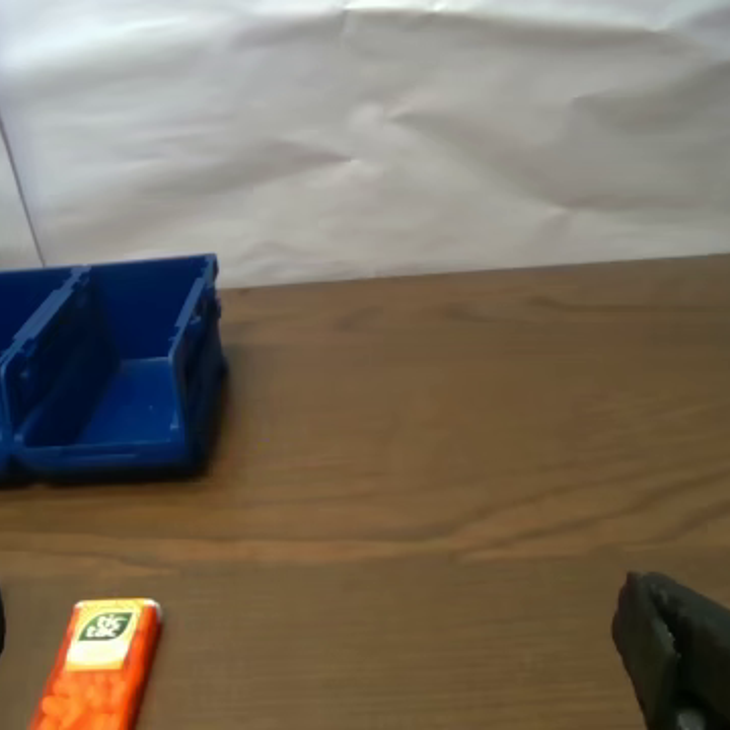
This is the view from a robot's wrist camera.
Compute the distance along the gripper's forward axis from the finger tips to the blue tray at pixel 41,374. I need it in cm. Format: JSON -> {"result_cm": 26.5}
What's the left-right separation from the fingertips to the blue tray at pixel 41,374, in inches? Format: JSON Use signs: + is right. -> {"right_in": -6.5}
